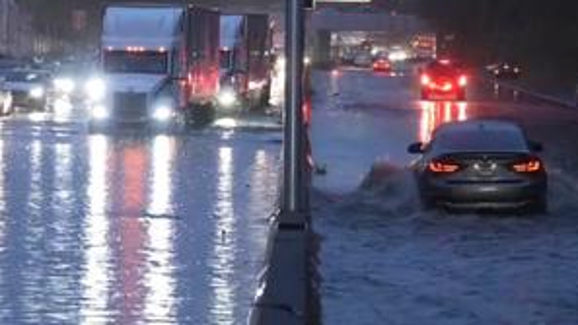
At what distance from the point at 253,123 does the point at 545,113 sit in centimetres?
1418

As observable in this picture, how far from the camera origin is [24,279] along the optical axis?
18.0 meters

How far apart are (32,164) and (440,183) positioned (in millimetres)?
12565

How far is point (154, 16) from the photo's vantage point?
5539 centimetres

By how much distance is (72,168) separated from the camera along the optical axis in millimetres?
35920

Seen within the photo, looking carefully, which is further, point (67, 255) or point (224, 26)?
point (224, 26)

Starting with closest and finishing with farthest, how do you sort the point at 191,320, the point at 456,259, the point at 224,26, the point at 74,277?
the point at 191,320
the point at 74,277
the point at 456,259
the point at 224,26

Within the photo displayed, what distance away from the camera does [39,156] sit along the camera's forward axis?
39.9 metres

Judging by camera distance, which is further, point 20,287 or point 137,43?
point 137,43

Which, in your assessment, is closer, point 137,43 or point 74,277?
point 74,277

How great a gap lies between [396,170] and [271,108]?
45711 mm

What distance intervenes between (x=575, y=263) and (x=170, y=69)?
34.1 metres

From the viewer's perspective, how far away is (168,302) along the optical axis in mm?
16396

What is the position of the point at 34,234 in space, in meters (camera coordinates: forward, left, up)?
(22.57, 2.98, -0.84)

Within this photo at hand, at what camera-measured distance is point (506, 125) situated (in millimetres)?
28120

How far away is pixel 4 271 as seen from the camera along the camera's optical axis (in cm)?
1865

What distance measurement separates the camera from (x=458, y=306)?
17359 mm

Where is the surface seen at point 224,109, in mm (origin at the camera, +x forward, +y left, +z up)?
(67690, 2263, 1853)

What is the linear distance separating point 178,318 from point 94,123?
38.1 m

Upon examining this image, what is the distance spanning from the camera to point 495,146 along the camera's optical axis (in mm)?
26792

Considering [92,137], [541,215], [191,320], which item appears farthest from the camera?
[92,137]

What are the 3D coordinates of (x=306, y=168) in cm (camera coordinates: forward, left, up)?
(3086, -28, -9)

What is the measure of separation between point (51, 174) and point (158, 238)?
480 inches
